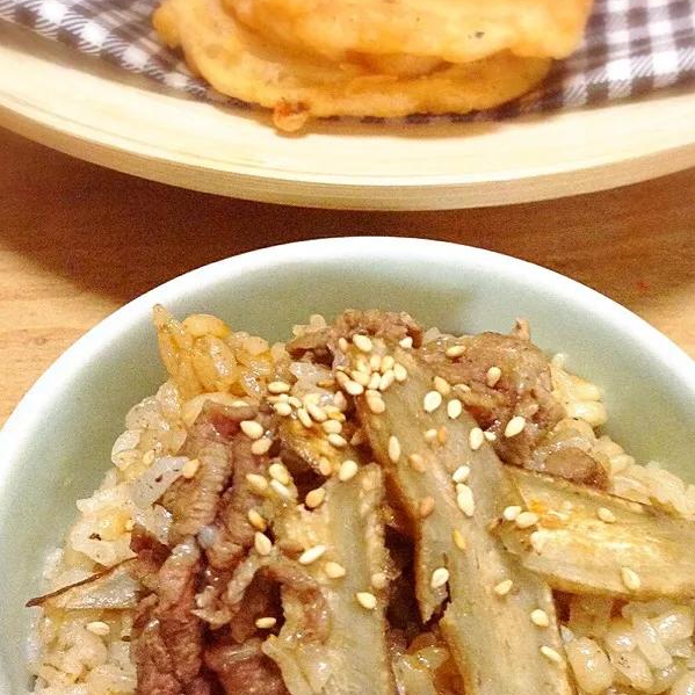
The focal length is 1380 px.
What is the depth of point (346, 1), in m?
0.262
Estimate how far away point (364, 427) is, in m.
0.212
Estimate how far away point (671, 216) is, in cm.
30.2
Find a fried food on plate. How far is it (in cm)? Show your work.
Pixel: (321, 75)
Endpoints: (165, 41), (537, 82)
Size in pixels = sqrt((537 - 165)^2 + (82 - 41)^2) = 374 px
Real size: about 7.3 cm
Depth = focal length * real size / size in pixels = 1380 * 7.3 / 374 = 26.9 cm
